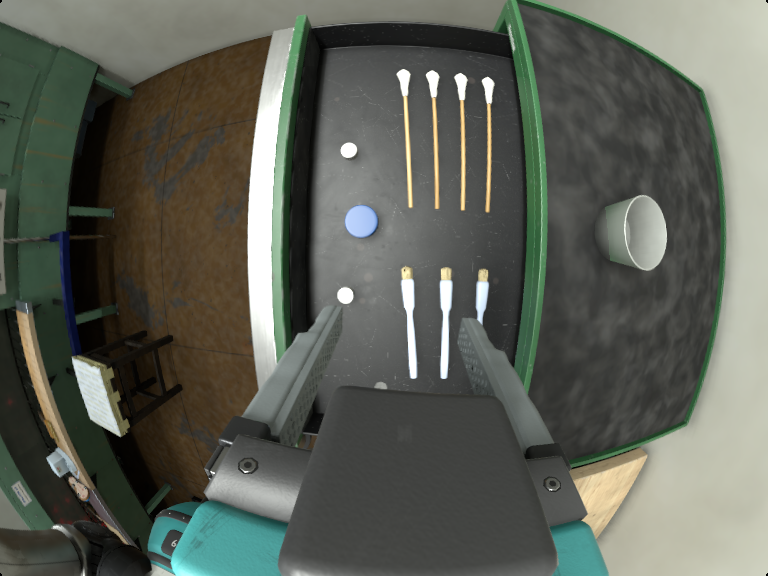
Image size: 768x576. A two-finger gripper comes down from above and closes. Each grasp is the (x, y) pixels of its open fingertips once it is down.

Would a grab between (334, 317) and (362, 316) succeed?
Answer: No

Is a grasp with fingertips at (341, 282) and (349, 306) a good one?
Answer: Yes

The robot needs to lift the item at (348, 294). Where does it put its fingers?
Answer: [[333, 293], [362, 293]]

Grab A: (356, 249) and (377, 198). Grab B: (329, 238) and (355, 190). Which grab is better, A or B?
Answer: A

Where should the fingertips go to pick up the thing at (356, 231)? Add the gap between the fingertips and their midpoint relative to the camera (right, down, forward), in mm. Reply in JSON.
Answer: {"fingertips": [[347, 240], [377, 203]], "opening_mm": 65, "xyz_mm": [-30, -90, 384]}

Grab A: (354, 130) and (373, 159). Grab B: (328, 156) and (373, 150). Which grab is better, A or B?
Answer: B

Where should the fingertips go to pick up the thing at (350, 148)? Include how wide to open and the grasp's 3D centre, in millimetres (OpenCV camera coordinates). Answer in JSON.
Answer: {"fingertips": [[336, 155], [365, 151]], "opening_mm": 42, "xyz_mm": [-46, -188, 372]}

